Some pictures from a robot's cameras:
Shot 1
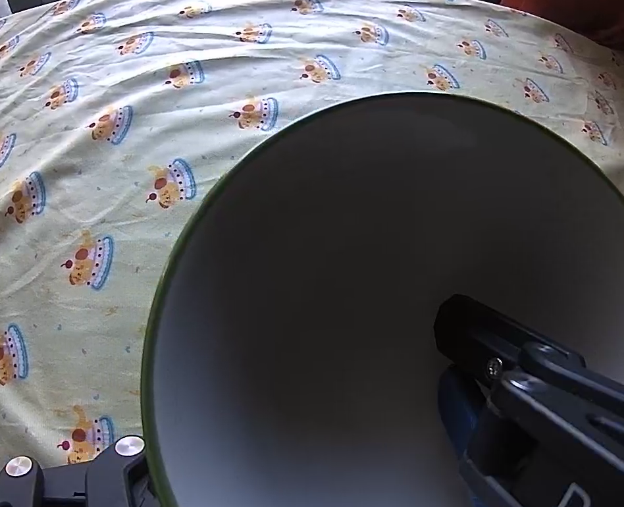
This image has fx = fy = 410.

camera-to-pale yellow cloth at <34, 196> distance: 24.2 centimetres.
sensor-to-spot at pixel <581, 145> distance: 32.5 centimetres.
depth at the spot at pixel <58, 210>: 24.0 centimetres.
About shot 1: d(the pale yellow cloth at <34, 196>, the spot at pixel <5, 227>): 3.2 centimetres.
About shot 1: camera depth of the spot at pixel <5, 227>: 23.1 centimetres.
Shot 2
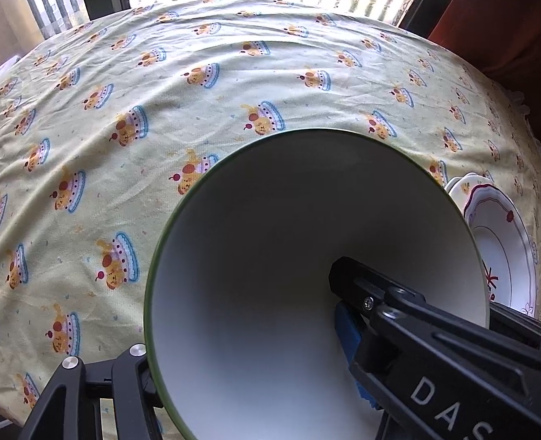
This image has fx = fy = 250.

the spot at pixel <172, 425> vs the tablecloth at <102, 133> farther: The tablecloth at <102, 133>.
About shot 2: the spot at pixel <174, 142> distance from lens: 18.1 centimetres.
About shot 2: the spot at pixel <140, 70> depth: 20.6 centimetres.
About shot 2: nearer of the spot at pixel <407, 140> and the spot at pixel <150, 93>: The spot at pixel <150, 93>.
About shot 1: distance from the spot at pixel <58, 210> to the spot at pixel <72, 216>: 1.2 centimetres.
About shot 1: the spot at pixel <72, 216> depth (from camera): 24.1 centimetres.
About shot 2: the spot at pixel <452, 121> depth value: 25.7 centimetres.
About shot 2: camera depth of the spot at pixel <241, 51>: 22.9 centimetres.
